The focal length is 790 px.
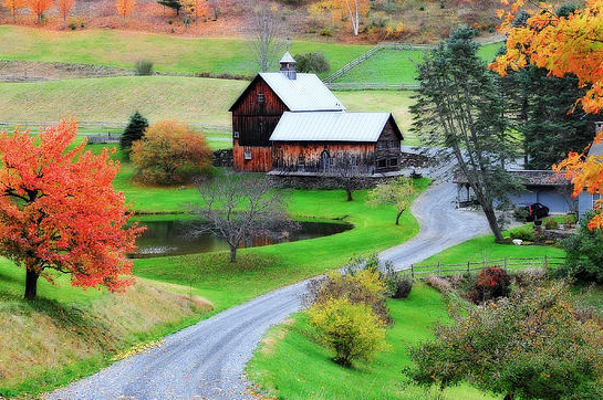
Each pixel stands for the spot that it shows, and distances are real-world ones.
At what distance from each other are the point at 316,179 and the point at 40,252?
4426cm

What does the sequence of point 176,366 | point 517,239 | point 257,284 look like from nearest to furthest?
1. point 176,366
2. point 257,284
3. point 517,239

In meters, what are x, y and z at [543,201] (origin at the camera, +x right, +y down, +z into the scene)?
(17.46, 0.12, 55.83)

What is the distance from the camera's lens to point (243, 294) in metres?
38.6

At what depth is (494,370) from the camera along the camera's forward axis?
19.1 metres

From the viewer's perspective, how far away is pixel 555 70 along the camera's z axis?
30.0ft

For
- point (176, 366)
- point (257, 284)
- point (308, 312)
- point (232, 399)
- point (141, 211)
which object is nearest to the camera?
point (232, 399)

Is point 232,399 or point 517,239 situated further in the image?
point 517,239

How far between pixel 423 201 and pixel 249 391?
4242 cm

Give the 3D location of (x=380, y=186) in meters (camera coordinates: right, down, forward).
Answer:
(5.60, -0.98, 55.99)

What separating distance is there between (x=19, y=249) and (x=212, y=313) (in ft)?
32.6

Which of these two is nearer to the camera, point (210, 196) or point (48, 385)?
point (48, 385)

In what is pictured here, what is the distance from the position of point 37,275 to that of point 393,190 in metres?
31.6

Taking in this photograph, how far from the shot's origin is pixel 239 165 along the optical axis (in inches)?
2878

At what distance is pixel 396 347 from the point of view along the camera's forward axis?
32.2 m

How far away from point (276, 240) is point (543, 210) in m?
18.6

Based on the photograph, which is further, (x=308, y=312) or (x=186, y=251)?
(x=186, y=251)

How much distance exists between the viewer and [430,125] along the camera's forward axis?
5318 cm

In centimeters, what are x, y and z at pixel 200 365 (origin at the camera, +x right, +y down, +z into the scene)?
(-302, 499, 2408)

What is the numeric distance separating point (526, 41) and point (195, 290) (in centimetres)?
2984

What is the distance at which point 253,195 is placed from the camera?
50.0 m

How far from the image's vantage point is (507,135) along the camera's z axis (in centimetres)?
5502

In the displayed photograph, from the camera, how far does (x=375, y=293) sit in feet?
109
